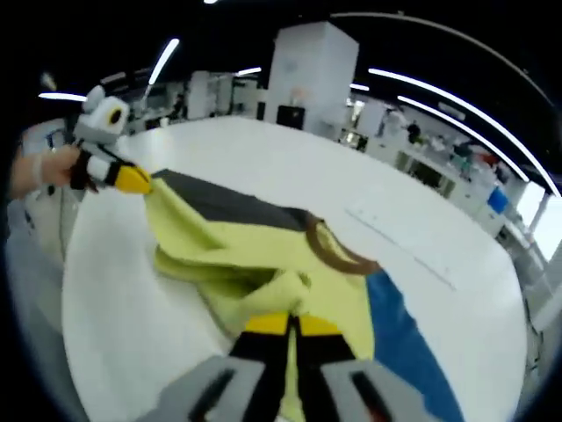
Input: The surface at column 190, row 214 is how far from the surface at column 288, row 280? Measure in cm.
Output: 13.5 centimetres
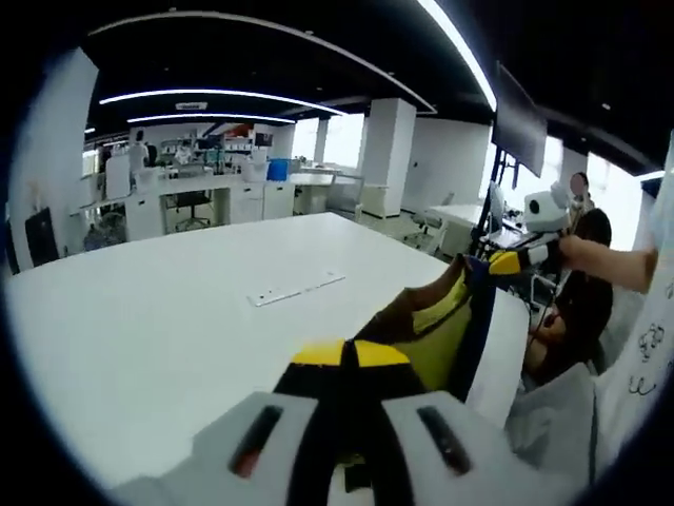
Input: The surface at column 268, row 143 is how far from the surface at column 254, row 288? Measure in cm.
Output: 543.9 centimetres
